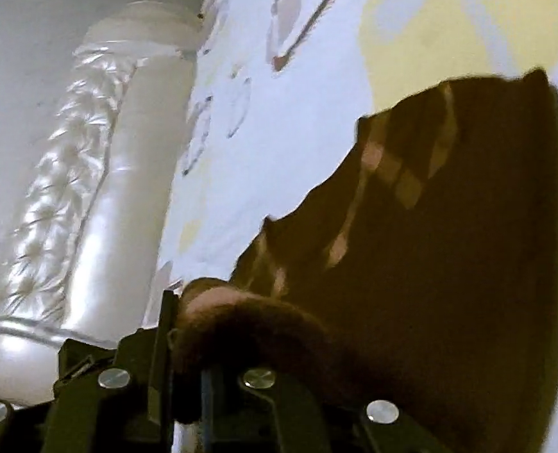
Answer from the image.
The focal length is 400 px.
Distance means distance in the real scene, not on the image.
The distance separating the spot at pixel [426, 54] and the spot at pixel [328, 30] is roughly 19.1 centimeters.
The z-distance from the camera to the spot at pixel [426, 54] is 23.2 centimeters.
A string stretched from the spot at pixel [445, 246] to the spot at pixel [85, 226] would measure 118.3 centimeters.
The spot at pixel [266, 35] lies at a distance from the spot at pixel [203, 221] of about 36.0 centimeters.
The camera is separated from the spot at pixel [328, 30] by 38.9 centimeters.
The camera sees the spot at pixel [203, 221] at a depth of 73.5 centimeters.
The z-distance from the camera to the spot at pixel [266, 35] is 62.0 centimeters.
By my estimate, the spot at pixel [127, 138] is 130.4 centimeters from the camera.
